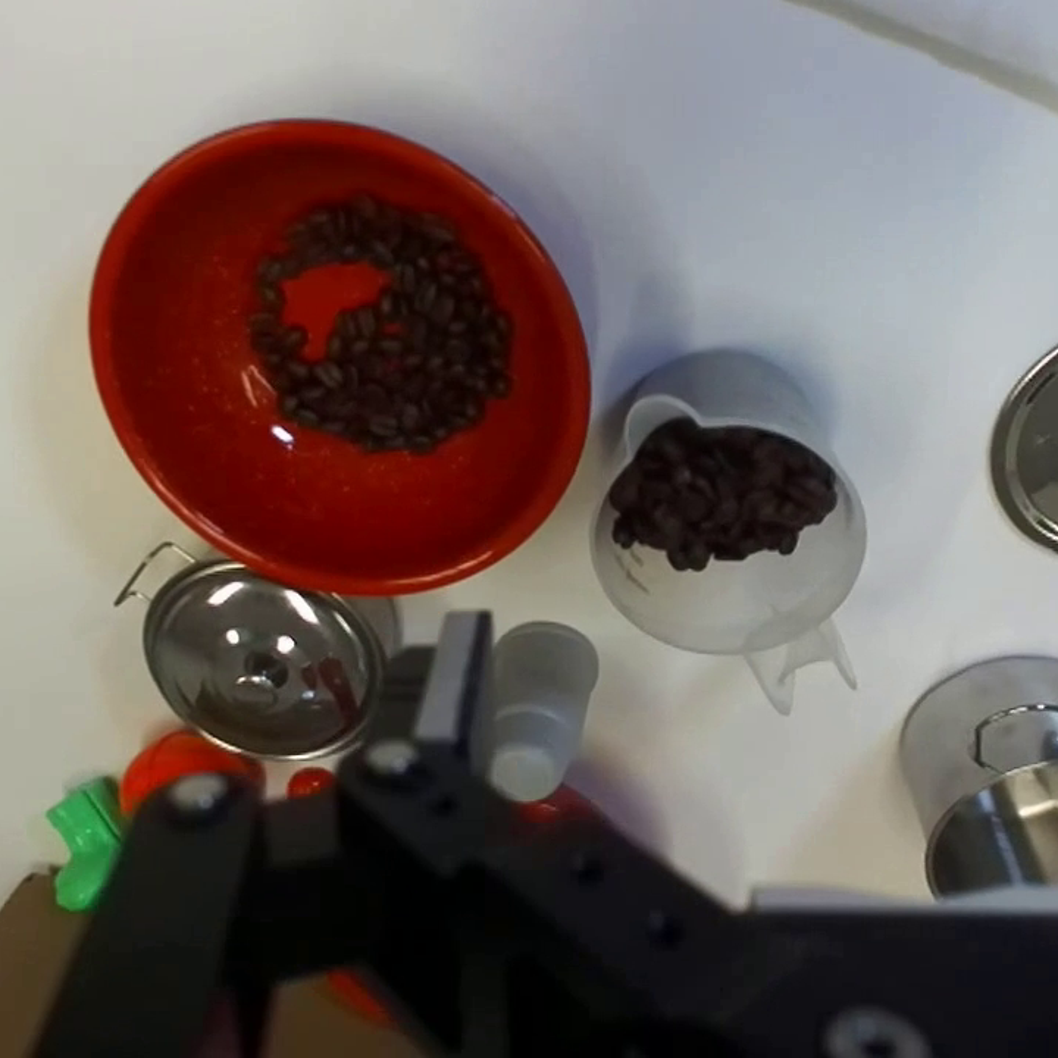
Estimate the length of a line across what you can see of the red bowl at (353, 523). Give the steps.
Physical size ≈ 15.7 cm
Opposite edges: (155, 173), (522, 540)
Size in pixels = sqrt((522 - 155)^2 + (540 - 173)^2) = 519 px
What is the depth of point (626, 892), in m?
0.089
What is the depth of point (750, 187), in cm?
35.3
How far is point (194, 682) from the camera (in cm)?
42.2
